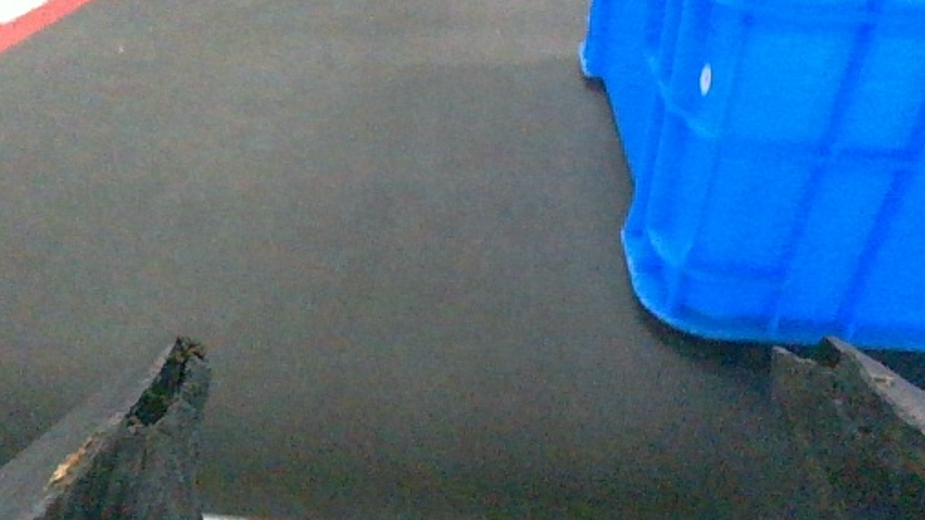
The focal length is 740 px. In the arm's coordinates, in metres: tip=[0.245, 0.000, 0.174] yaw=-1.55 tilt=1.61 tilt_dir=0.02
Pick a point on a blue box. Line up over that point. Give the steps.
Blue box: pixel (795, 46)
Spot straight below the gripper: below the image
Error right in the image ≈ 0.104 m
Error up in the image ≈ 0.149 m
Image right, in the arm's axes = (cos(yaw), sin(yaw)) = (cos(-1.55), sin(-1.55)) = (0.021, -1.000)
Image up, in the arm's axes = (-sin(yaw), cos(yaw)) = (1.000, 0.021)
Move = error right × image right + error up × image up = 0.104 × (0.021, -1.000) + 0.149 × (1.000, 0.021) = (0.151, -0.101) m
Target = tip + move = (0.245, 0.000) + (0.151, -0.101) = (0.396, -0.101) m
Distance to move = √(0.151² + (-0.101)²) = 0.182 m
Lined up already (within 0.02 m)? 0.182 ≥ 0.02, so no
